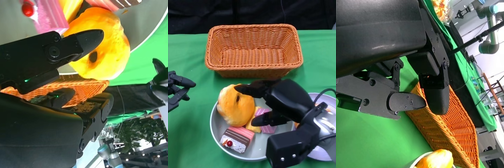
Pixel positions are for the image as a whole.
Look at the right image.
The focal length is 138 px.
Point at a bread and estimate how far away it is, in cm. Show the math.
Pixel: (436, 160)
Edge pixels: (421, 158), (453, 158)
Size in pixels = 453 − 421 = 32 px
Real size ≈ 4.7 cm
Depth = focal length × real size ÷ size in pixels = 138 × 4.7 ÷ 32 = 20.3 cm
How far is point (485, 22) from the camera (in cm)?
157.0
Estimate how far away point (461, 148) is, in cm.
32.2
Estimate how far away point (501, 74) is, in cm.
180.5
